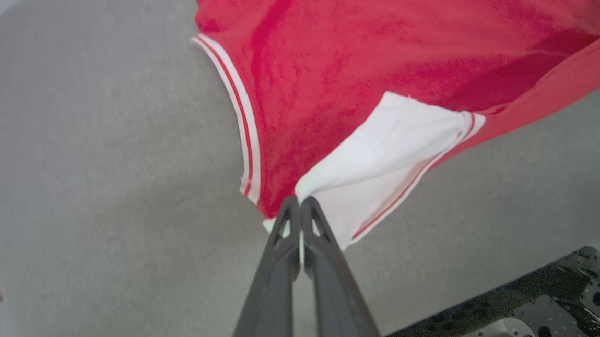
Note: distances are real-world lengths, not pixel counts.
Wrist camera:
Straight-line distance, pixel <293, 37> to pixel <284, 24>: 0.015 metres.
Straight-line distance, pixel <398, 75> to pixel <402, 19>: 0.055 metres.
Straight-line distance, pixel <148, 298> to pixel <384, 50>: 0.328 metres.
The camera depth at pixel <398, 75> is 0.241 metres.
